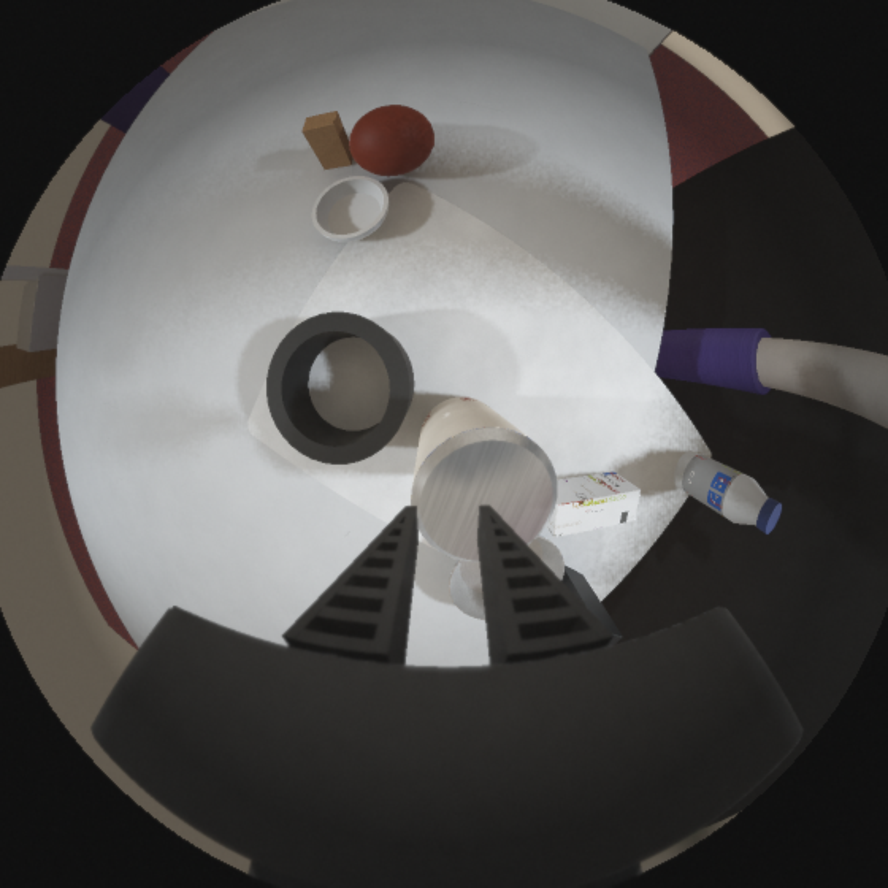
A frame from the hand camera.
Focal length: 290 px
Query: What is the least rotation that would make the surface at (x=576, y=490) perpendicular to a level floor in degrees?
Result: 0°
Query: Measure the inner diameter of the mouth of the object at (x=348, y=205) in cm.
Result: 5.5 centimetres
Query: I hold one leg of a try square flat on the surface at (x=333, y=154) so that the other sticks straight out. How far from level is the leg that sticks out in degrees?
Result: 0°
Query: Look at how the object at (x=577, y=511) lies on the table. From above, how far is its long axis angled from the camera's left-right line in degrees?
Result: 4°
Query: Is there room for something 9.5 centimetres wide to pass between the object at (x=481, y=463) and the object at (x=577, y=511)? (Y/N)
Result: N
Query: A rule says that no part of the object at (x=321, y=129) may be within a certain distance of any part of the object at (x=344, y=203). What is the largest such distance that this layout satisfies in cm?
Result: 3.1 centimetres
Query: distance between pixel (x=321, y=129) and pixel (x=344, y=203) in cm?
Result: 7.3 centimetres
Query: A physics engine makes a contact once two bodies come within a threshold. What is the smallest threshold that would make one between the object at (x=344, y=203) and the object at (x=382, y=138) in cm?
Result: 0.5 centimetres
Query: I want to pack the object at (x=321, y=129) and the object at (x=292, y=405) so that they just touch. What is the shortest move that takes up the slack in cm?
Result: 15.6 centimetres
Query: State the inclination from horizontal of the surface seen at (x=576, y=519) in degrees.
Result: 0°
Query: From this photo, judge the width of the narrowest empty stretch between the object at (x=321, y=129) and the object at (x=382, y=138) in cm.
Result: 0.7 centimetres
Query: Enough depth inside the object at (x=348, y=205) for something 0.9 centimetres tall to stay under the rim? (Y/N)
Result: Y
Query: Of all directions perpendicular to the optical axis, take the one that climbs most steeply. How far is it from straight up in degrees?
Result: 74°
